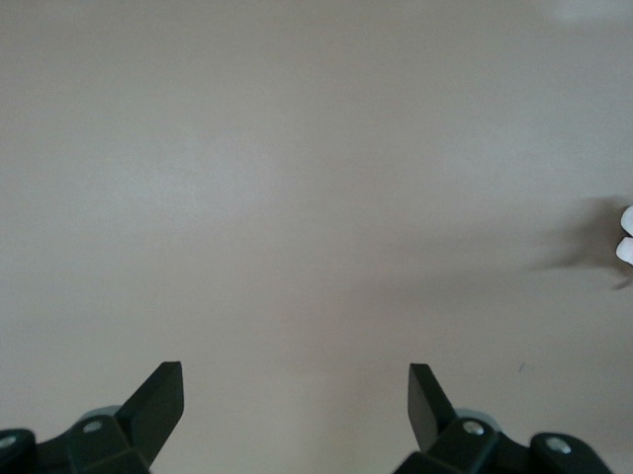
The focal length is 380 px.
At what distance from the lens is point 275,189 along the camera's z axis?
0.640 meters

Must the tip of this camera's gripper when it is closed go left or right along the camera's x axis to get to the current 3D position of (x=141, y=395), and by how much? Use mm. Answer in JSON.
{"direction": "left", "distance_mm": 47}

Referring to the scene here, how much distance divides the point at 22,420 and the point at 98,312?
24.7cm

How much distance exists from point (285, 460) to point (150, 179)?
21.68 inches

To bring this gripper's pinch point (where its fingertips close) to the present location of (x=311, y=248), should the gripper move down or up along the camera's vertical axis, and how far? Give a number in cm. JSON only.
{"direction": "up", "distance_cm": 5.0}

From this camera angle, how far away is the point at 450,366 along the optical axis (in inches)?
26.35

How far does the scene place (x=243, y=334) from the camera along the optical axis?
2.185ft

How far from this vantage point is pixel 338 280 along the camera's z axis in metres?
0.655

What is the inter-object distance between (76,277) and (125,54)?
38.4cm

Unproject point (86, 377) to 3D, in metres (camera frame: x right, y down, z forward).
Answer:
(-0.414, 0.243, 0.675)

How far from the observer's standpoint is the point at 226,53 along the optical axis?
617 mm

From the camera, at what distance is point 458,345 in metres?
0.665

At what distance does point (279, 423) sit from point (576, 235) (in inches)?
23.99

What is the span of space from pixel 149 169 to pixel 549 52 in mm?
682

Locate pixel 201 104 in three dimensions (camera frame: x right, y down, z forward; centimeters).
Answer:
(-19.4, -22.5, 62.6)

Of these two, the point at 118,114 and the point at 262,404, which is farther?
the point at 262,404

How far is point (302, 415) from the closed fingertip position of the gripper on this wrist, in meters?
0.574

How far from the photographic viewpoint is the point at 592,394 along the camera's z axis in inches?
26.48

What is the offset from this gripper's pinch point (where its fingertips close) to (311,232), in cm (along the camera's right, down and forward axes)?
(-0.4, -7.7, 48.3)

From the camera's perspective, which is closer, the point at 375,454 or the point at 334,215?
the point at 334,215

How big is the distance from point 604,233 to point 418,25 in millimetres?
467

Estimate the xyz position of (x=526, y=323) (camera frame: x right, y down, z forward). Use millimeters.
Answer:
(359, 143, 661)

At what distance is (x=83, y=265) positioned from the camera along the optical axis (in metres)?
0.654

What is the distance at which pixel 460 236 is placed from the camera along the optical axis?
2.121 ft

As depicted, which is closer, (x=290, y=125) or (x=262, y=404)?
(x=290, y=125)
